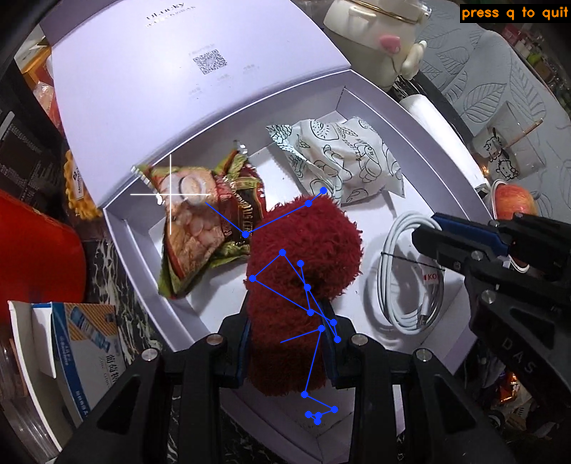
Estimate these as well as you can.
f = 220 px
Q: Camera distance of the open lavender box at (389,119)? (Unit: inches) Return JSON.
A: {"estimate_in": 6.0}
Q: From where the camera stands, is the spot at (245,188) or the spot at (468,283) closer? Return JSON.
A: {"estimate": "spot at (468,283)"}
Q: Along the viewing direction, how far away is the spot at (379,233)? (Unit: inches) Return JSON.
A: {"estimate_in": 6.4}
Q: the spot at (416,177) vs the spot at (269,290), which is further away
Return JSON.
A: {"estimate": "spot at (416,177)"}
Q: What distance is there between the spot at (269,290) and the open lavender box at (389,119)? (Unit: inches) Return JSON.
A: {"estimate_in": 6.7}
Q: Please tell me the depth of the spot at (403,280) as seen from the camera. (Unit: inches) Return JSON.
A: {"estimate_in": 6.2}
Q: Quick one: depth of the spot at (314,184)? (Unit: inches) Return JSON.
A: {"estimate_in": 5.9}
